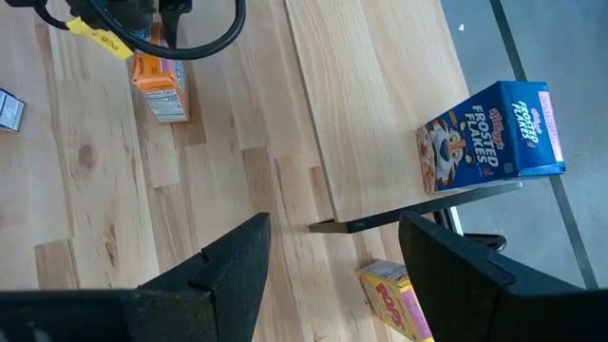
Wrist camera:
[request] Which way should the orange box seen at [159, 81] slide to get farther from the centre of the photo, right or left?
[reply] Left.
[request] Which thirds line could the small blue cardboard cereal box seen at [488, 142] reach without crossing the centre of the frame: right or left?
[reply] Right.
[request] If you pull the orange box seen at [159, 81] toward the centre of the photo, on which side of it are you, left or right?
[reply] Right.
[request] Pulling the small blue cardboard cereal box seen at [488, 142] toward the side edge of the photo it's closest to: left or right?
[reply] Right.
